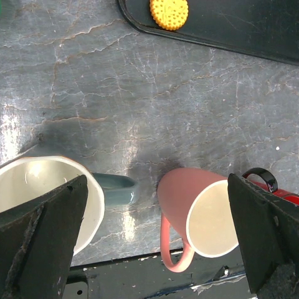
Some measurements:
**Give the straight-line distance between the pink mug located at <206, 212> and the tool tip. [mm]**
Estimated at 161 mm.

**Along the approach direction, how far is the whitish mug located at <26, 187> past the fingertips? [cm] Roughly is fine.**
Roughly 6 cm ahead of the tips.

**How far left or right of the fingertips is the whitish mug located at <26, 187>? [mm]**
143 mm left.

